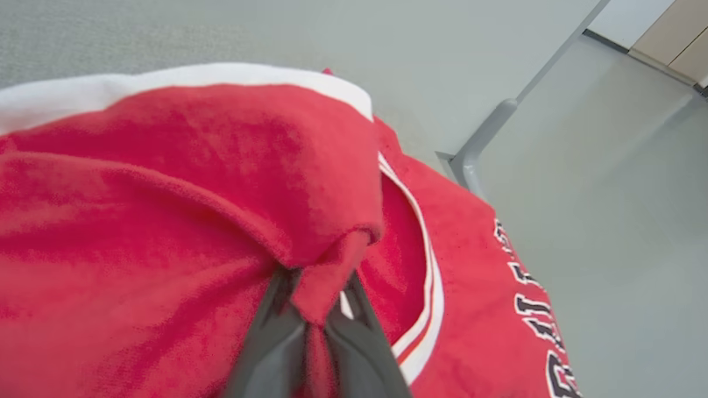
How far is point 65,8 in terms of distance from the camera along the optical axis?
0.26 meters

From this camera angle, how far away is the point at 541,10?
2.509 ft

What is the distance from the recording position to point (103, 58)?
245 millimetres

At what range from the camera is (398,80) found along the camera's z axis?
0.79m

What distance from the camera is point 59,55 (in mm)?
225

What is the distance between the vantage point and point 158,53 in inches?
10.88

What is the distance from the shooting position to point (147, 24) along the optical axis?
29.5cm

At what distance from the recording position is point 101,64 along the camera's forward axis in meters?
0.24

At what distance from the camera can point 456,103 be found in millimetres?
872
